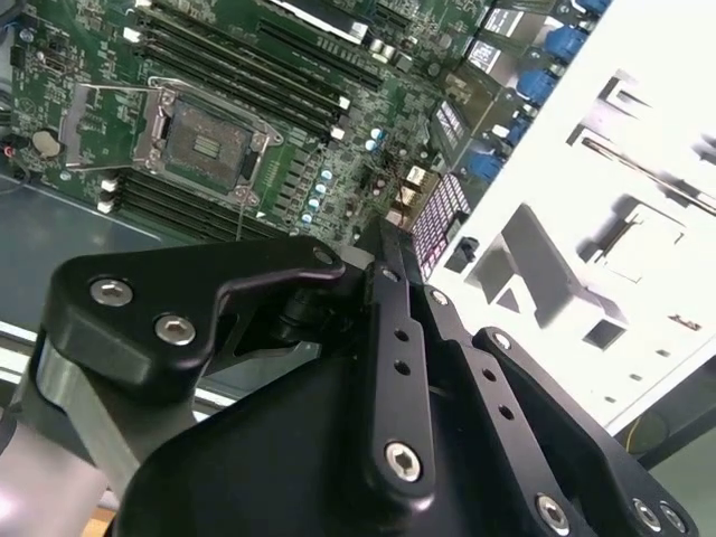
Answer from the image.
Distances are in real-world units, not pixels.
Input: Can you measure the point at (627,359) to the point at (354,382)?
Output: roughly 486 millimetres
Input: what is distance of the point at (632,200) to the camera
Output: roughly 365 millimetres
Input: Could you estimate how far the point at (30,413) is from the camera?
Output: roughly 79 millimetres
